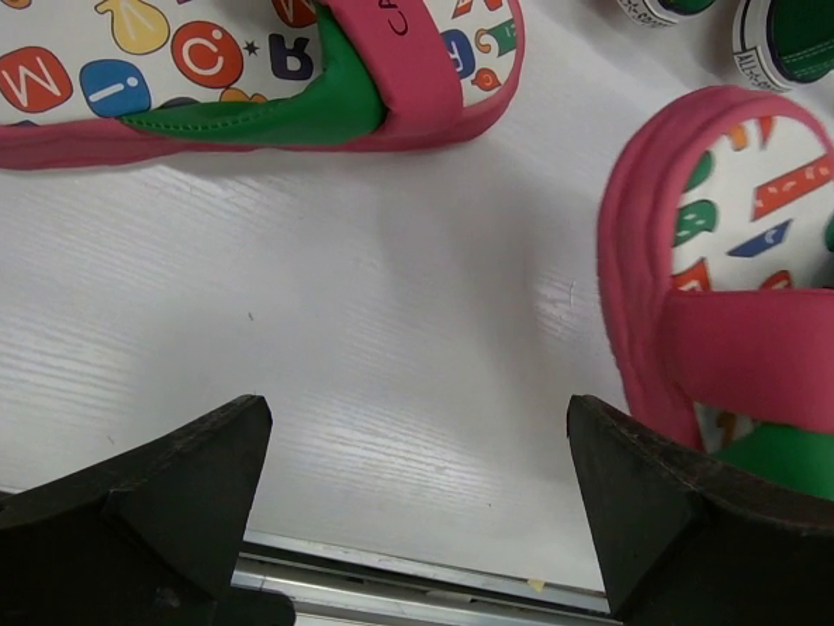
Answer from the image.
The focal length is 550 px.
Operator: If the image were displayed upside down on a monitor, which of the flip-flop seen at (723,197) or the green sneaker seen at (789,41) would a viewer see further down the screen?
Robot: the green sneaker
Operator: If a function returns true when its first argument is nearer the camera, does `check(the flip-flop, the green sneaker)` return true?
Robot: yes
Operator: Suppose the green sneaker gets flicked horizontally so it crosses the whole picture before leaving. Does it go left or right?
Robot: left
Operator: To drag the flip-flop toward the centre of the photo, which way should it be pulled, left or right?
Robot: left
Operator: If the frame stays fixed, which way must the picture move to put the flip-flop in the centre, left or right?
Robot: left
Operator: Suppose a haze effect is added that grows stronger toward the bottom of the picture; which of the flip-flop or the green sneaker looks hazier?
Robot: the flip-flop
